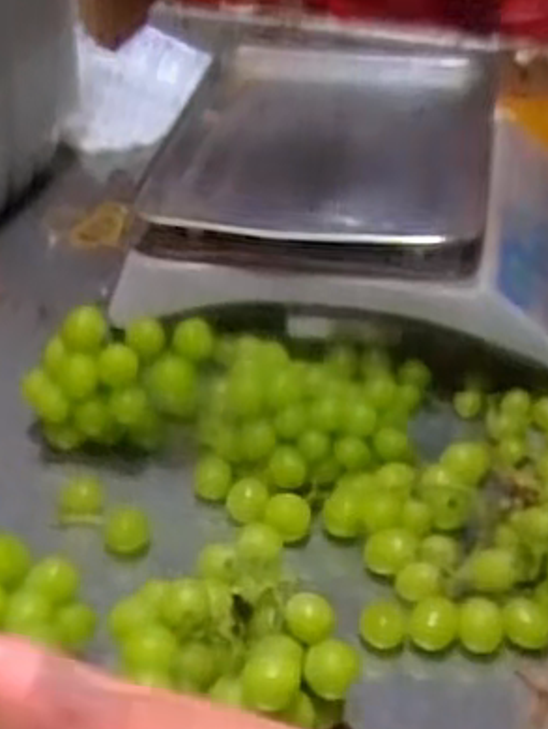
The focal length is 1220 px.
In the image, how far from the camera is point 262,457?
0.75m

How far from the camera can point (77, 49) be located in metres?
1.21

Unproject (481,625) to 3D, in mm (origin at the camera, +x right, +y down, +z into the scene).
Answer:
(113, 142, 654)

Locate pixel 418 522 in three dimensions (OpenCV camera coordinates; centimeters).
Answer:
(8.4, 9.2, 70.4)

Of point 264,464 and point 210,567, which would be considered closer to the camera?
point 210,567

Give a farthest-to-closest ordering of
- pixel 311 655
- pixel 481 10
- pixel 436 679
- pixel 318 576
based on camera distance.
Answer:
pixel 481 10
pixel 318 576
pixel 436 679
pixel 311 655

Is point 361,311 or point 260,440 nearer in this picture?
point 260,440

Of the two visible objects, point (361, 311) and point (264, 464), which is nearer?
point (264, 464)

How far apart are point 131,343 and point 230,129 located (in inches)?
10.68

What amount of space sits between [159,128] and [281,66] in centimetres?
21.3

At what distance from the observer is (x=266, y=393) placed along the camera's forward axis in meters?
0.73

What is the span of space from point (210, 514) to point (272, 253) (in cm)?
18.4

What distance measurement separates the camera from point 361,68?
3.237ft

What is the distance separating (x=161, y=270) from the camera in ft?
2.68

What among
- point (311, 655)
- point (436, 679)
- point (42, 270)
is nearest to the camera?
point (311, 655)

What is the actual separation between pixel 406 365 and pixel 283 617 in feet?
1.07

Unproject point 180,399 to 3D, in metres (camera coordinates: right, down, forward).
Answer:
(-0.060, 0.023, 0.776)

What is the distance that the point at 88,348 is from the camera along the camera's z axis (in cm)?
75.3

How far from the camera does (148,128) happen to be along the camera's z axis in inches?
46.22

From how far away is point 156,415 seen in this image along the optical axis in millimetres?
777

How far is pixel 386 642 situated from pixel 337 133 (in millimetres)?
472

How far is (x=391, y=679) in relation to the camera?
2.107ft

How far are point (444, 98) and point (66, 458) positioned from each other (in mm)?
427
